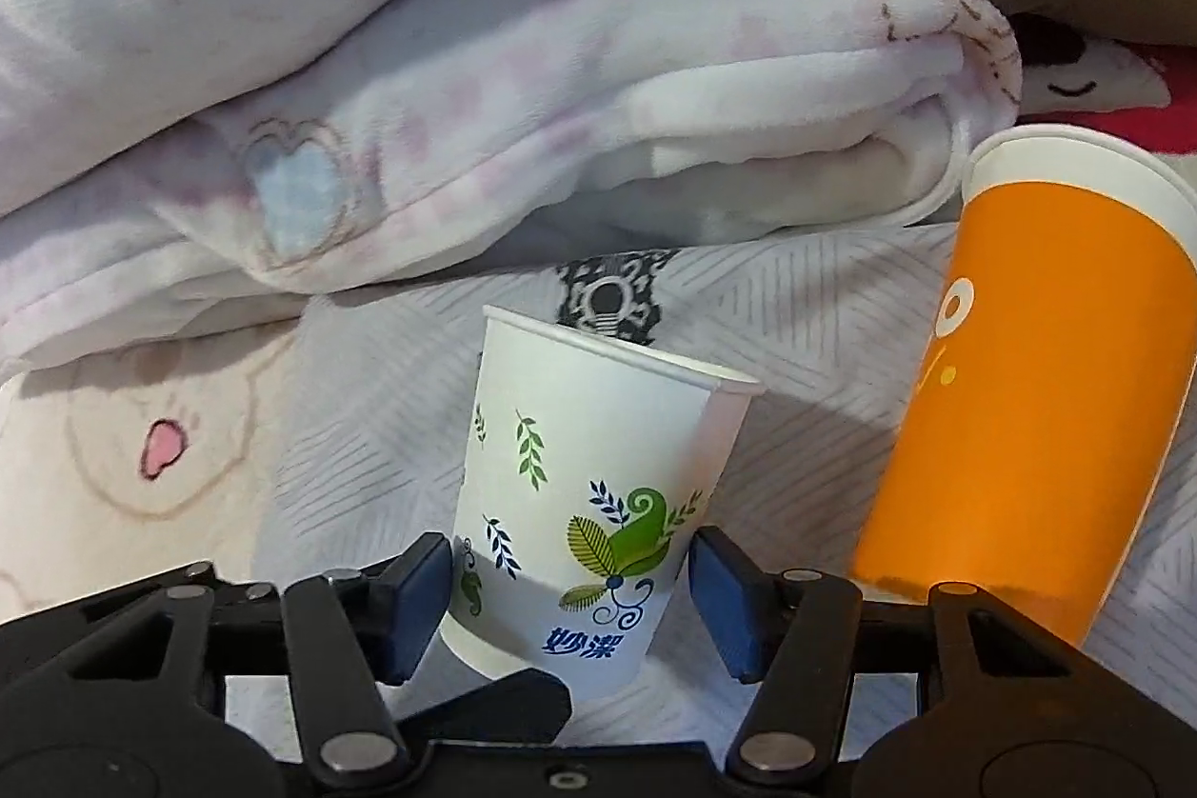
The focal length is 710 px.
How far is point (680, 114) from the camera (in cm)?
19.8
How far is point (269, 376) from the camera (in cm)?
34.6
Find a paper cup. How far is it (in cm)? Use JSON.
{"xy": [597, 441], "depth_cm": 12.5}
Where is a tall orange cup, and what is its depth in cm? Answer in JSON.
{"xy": [1084, 282], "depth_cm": 12.7}
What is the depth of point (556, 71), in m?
0.20
